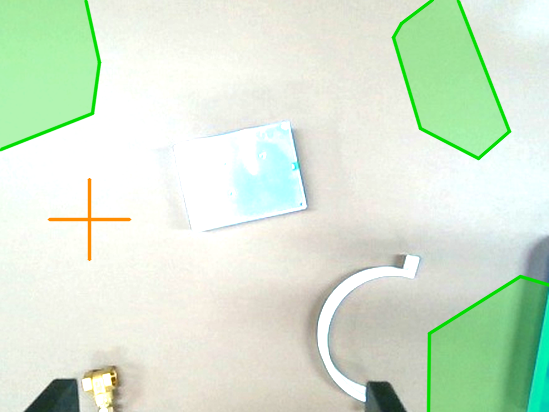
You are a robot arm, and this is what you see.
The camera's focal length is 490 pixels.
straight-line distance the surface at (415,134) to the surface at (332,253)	17.3cm
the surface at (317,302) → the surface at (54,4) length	46.9cm
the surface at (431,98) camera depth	59.2cm
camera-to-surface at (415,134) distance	59.2cm
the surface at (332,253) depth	59.1cm
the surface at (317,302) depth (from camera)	59.2cm
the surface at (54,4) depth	55.7cm
